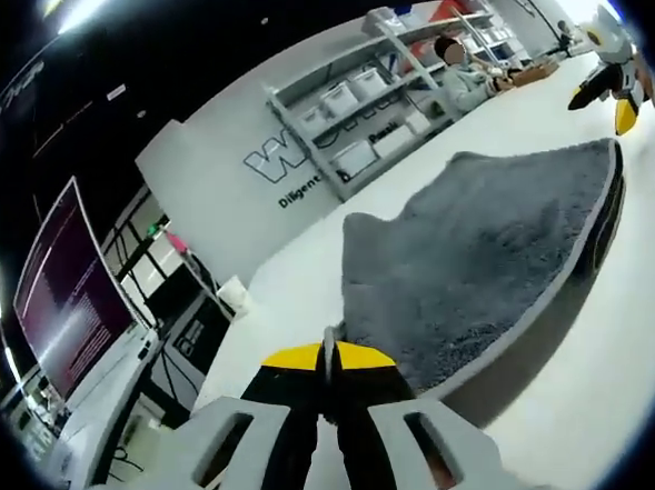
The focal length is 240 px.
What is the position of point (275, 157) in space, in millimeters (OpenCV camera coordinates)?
(-587, -985, 2481)

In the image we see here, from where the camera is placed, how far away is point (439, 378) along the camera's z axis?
12.6cm

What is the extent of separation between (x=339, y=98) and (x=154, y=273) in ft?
11.643

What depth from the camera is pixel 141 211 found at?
2.772 metres

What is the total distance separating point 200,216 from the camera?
7.868 feet

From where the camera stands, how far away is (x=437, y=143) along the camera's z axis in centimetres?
79.6

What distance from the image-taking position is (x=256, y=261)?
2.624 m

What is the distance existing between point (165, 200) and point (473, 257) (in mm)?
2942

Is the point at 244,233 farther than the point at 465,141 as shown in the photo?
Yes

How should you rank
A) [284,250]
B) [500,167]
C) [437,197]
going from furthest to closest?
[284,250]
[437,197]
[500,167]

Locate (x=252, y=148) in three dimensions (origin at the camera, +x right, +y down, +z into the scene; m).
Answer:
(-0.844, -1.093, 2.423)

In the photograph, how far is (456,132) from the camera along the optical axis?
75.1 cm

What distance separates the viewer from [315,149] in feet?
6.274

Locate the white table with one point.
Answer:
(611, 396)

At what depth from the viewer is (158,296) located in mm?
2729

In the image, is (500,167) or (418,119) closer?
(500,167)

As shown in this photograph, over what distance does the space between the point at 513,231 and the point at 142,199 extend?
3.953 metres

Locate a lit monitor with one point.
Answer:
[66,285]

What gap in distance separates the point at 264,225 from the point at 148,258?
2157mm

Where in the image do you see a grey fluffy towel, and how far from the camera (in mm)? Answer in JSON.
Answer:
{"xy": [477, 252], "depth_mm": 187}
